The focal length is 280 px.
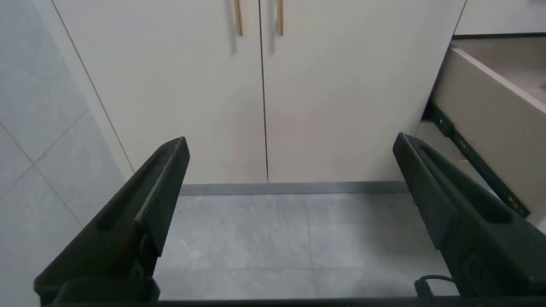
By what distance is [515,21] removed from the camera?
0.589 meters

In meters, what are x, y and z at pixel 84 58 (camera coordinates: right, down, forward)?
(-0.418, -0.223, 0.617)

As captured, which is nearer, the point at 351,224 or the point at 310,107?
the point at 310,107

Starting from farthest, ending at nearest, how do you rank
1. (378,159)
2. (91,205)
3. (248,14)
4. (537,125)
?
(378,159), (91,205), (248,14), (537,125)

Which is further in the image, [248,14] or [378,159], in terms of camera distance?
[378,159]

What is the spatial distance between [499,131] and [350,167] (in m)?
0.412

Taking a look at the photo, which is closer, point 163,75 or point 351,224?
point 163,75

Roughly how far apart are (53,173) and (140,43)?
334mm

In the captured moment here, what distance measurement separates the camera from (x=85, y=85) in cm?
65.8

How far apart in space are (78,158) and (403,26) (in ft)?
2.627

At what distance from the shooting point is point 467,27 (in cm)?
59.1

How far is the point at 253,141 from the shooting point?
0.795m

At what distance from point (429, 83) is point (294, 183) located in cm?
51.6

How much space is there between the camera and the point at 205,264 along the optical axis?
2.714 ft

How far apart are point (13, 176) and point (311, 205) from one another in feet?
2.598

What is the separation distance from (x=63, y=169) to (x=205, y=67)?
1.278 ft

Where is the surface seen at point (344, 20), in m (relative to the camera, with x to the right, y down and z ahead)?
(0.154, -0.288, 0.579)

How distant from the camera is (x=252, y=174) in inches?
34.73

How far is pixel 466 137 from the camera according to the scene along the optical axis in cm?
59.5

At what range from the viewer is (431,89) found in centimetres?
68.9

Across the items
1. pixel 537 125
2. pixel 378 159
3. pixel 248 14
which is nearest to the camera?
pixel 537 125

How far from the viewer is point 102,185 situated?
751mm

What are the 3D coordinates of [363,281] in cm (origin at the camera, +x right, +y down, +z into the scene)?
(26.4, 35.4, 78.5)
